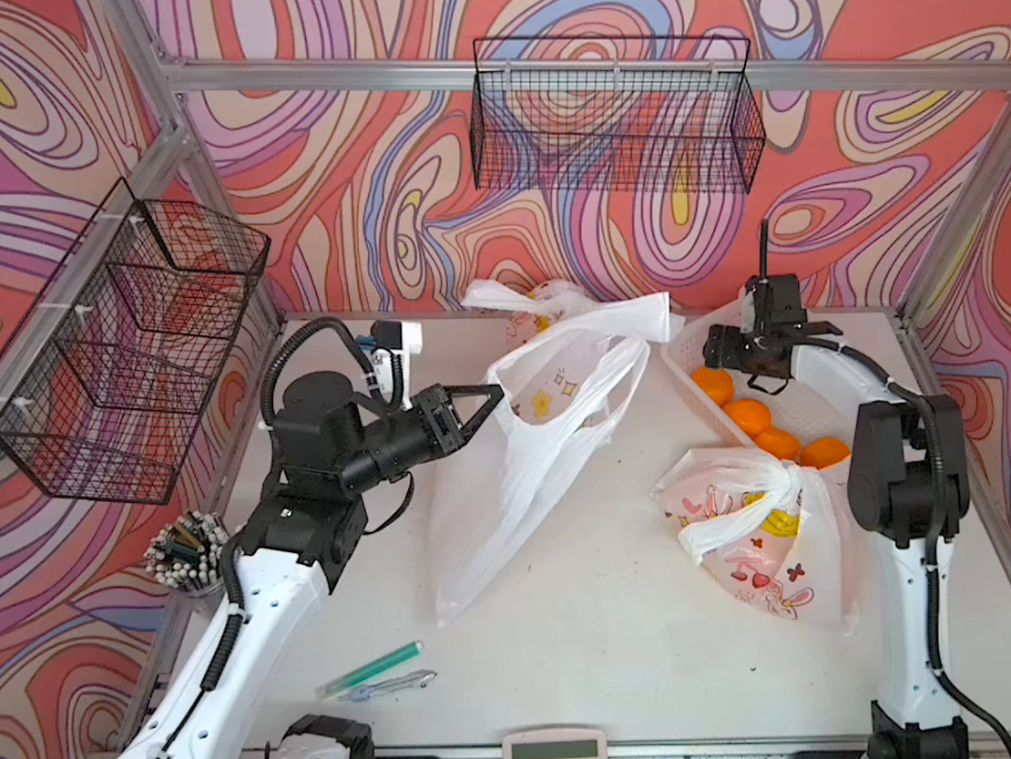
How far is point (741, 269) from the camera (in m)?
1.20
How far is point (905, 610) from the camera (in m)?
0.64
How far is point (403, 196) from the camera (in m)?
1.09
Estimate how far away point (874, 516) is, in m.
0.64
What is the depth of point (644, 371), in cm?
60.6
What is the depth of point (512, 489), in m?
0.67
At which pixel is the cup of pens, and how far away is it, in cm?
(181, 547), 77.1 cm
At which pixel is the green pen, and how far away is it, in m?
(328, 686), 0.812 m
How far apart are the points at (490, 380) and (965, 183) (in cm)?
85.3
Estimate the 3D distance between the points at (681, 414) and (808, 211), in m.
0.40
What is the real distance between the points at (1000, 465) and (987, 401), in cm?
10.0
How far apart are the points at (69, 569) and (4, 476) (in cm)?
14.8
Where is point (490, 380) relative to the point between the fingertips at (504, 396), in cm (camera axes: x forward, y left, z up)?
0.7, 1.5, 1.7
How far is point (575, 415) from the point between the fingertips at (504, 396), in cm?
10.7
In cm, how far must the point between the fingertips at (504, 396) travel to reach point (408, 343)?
11.5
